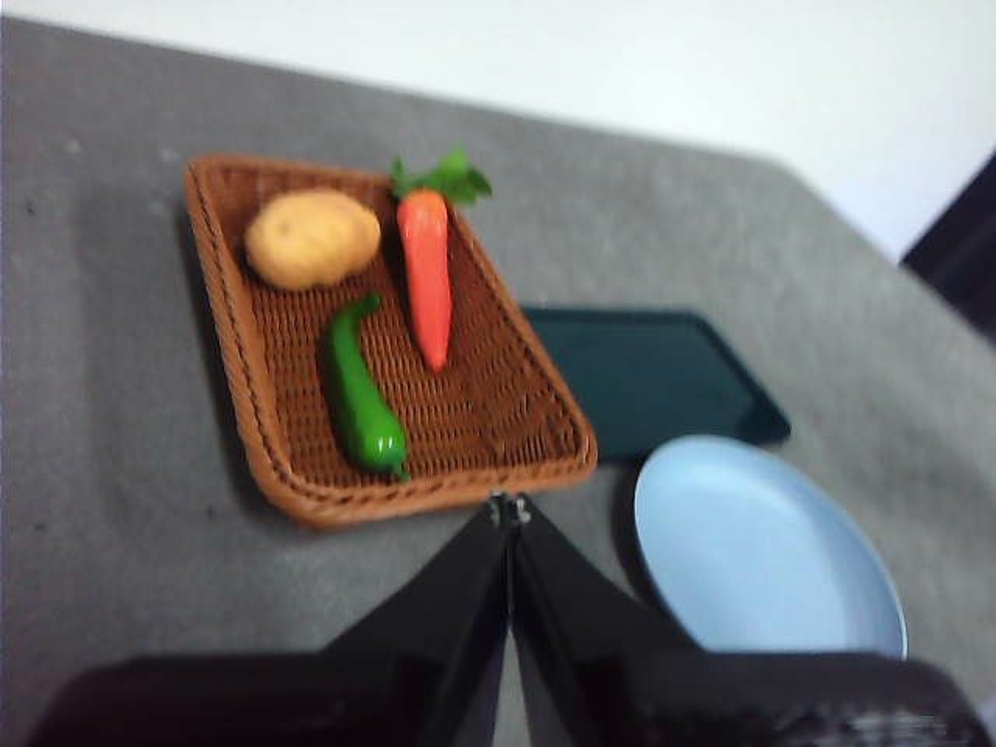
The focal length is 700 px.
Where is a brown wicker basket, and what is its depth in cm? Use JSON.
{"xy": [248, 389], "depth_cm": 35.0}
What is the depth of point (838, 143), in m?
1.155
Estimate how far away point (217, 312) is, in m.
0.378
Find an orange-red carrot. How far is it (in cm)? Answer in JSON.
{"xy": [425, 271], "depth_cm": 49.3}
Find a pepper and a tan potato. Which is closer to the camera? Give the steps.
Pepper: at (360, 396), depth ≈ 40.0 cm
Tan potato: at (310, 238), depth ≈ 45.4 cm
Depths: 40.0 < 45.4
Closer: pepper
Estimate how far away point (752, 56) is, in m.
0.970
